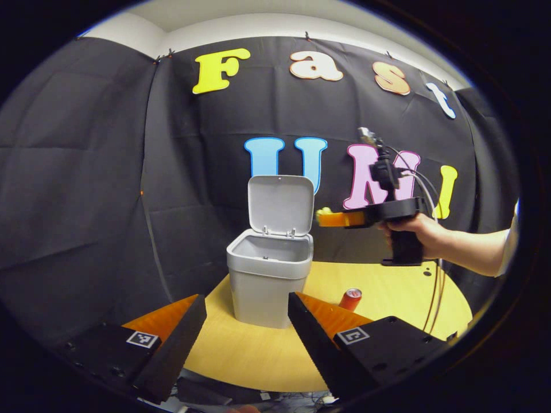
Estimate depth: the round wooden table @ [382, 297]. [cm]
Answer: About 55.7 cm
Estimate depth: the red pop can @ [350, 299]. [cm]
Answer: About 47.0 cm
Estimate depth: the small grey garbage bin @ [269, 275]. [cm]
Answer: About 37.8 cm
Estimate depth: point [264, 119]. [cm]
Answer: About 67.2 cm
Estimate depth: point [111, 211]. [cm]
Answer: About 47.0 cm
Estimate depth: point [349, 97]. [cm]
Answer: About 60.0 cm
